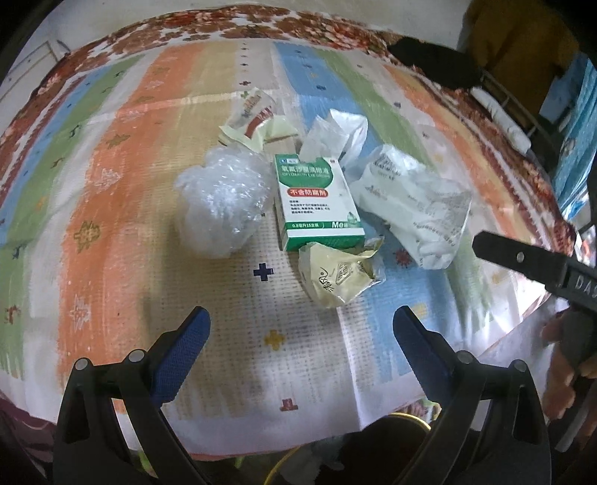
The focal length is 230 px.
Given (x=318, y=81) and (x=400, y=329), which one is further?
(x=318, y=81)

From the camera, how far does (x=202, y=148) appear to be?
9.43 inches

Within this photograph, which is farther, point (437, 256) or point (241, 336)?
point (437, 256)

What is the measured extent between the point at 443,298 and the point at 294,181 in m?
0.202

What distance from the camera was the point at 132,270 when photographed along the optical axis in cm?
16.3

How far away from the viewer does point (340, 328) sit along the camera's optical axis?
17.8 centimetres

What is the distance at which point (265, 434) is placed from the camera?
5.26 inches

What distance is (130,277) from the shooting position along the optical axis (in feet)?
0.525

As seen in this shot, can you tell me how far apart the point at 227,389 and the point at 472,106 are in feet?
3.903

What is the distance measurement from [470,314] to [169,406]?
12.88 inches

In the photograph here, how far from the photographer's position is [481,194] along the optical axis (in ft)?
1.109

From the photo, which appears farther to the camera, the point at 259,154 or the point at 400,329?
the point at 259,154

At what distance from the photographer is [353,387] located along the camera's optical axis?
159 mm

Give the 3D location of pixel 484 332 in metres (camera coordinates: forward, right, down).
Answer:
(0.214, 0.241, 0.113)

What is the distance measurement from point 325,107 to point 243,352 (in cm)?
36.2

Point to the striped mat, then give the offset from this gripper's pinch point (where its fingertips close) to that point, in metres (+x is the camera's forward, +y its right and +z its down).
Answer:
(112, 209), offset (0.051, -0.203, -0.075)

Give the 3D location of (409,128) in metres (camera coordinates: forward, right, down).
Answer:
(0.368, 0.209, -0.230)

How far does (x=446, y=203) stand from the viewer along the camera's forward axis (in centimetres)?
18.0
